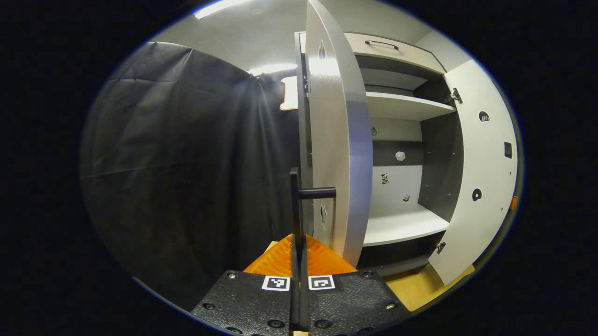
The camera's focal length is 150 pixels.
**Question:** Which lies at the greater depth: point column 216, row 227 or point column 297, row 150?
**Answer:** Point column 297, row 150.

**Question:** Which lies at the greater depth: point column 183, row 244 or point column 237, row 175?
**Answer:** Point column 237, row 175.

**Question:** Which lies at the greater depth: point column 358, row 214 or point column 377, row 81?
**Answer:** Point column 377, row 81.

**Question:** Could you estimate how far point column 309, row 252 is from the camera in centimeters?
**Answer:** 10.1 cm.

